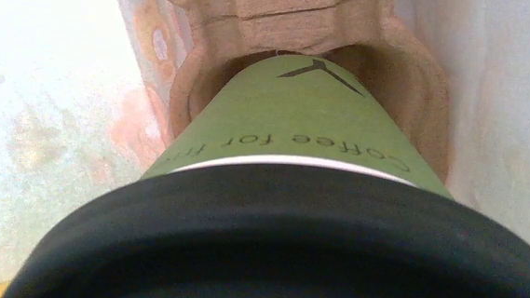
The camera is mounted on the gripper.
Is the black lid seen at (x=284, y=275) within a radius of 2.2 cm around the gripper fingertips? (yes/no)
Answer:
No
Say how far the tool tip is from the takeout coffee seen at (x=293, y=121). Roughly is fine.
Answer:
0.04 m
